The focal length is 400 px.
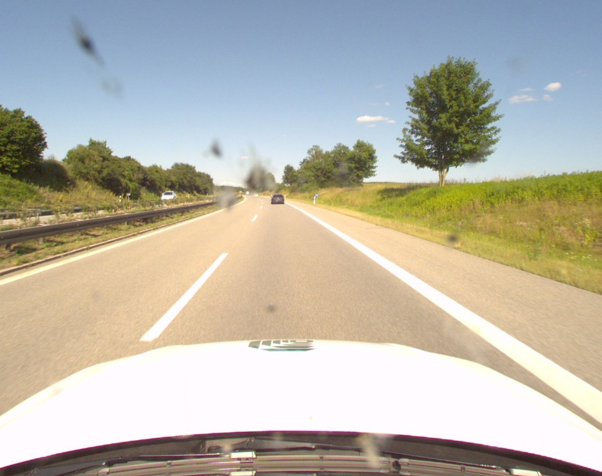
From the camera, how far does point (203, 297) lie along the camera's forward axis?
237 inches

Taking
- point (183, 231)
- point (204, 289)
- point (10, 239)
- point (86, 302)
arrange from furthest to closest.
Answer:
point (183, 231) > point (10, 239) > point (204, 289) > point (86, 302)

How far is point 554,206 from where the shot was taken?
619 inches

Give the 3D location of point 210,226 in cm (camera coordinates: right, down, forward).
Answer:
(-442, -56, 1900)

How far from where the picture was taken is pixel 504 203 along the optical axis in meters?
18.6

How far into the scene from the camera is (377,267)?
8393 mm

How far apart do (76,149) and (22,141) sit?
62.4 ft

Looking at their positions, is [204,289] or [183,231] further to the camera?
[183,231]

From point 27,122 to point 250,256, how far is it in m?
39.6

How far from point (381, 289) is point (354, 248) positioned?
4632 millimetres

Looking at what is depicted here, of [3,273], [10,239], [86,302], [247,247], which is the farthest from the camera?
[247,247]

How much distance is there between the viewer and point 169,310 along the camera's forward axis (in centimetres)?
531

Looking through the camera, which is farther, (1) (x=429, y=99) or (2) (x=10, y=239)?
(1) (x=429, y=99)

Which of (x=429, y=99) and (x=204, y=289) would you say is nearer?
(x=204, y=289)

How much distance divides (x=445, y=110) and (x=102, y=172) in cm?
4613

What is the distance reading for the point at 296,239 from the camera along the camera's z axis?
13.7 m

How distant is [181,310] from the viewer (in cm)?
531

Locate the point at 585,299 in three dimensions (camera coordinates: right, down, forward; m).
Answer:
(3.85, 0.79, 5.83)

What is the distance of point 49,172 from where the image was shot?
43611 mm

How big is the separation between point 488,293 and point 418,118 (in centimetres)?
2693

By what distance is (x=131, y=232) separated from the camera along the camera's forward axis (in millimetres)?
15232

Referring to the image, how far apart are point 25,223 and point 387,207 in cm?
2663

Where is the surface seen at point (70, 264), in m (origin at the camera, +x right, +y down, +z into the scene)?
(-5.37, 0.60, 9.02)
